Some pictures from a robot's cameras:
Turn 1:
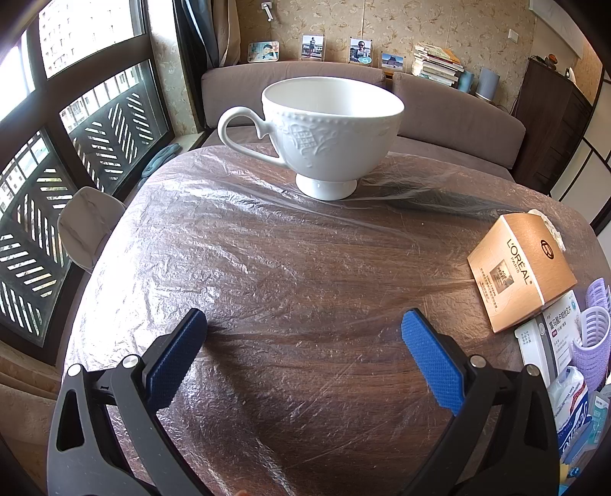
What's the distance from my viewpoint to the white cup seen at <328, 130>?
roughly 9.9 centimetres
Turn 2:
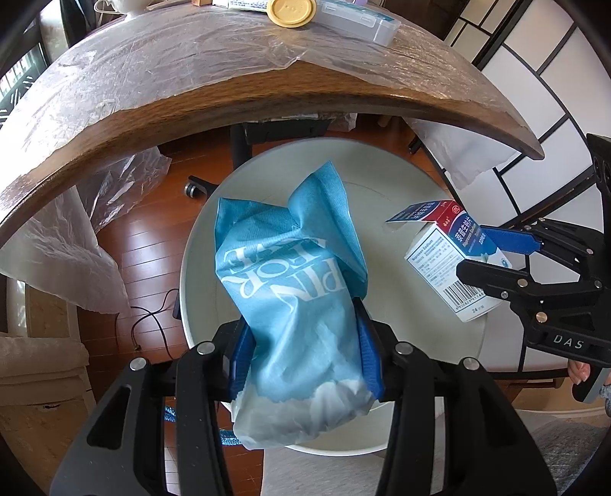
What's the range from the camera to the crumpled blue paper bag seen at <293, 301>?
roughly 8.6 centimetres
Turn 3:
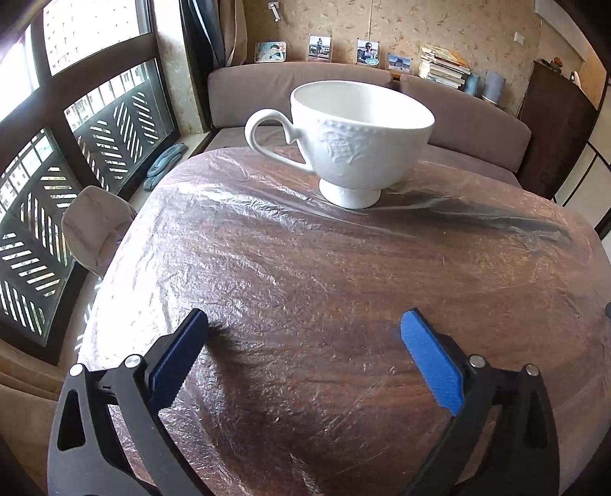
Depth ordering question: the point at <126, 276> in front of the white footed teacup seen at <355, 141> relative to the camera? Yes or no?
no
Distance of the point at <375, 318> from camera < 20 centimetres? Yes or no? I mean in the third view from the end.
yes
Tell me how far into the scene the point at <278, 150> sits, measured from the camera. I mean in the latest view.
roughly 20.3 centimetres
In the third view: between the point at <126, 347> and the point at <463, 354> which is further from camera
the point at <126, 347>
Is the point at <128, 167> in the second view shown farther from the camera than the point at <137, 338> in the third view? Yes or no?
yes
